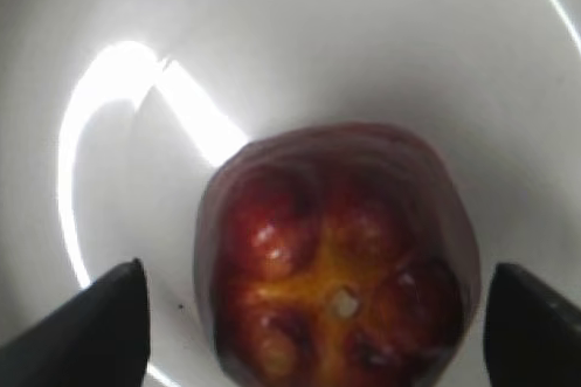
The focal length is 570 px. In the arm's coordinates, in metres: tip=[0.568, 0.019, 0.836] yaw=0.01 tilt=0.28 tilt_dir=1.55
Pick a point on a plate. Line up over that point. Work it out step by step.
Plate: at (117, 91)
Where the gripper would land: (313, 304)
Gap right in the picture ≈ -0.059 m
Gap up in the picture ≈ 0.046 m
Picture right, in the arm's axes = (cos(yaw), sin(yaw)) = (cos(0.01), sin(0.01)) = (1.000, 0.010)
Picture up, in the arm's axes = (-sin(yaw), cos(yaw)) = (-0.010, 1.000)
Move = gap right × picture right + gap up × picture up = -0.059 × (1.000, 0.010) + 0.046 × (-0.010, 1.000) = (-0.059, 0.045) m
New position = tip + move = (0.568, 0.019) + (-0.059, 0.045) = (0.509, 0.064) m
Distance to move = √((-0.059)² + 0.045²) = 0.074 m
Lined up before moving (within 0.02 m)? 0.074 ≥ 0.02, so no
